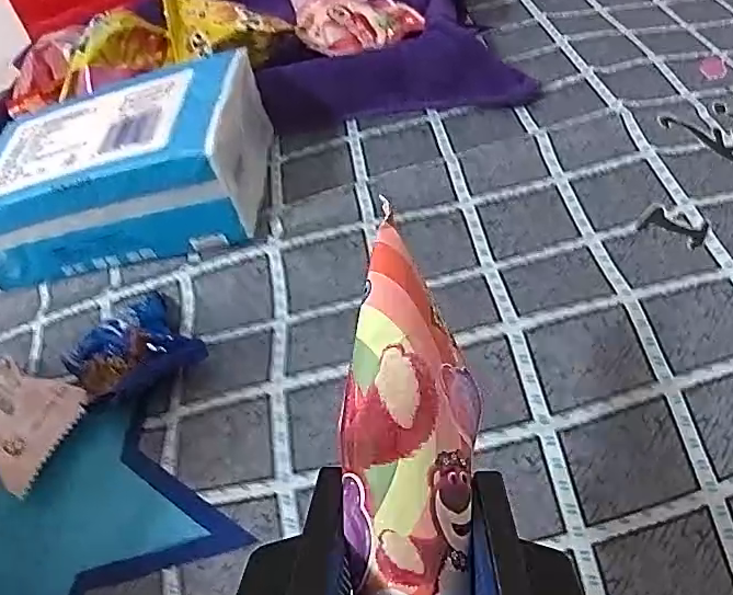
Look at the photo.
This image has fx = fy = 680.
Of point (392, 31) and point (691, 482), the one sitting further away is point (392, 31).
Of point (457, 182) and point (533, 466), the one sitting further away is point (457, 182).
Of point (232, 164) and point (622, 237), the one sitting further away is point (232, 164).
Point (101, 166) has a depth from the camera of 28.4cm.
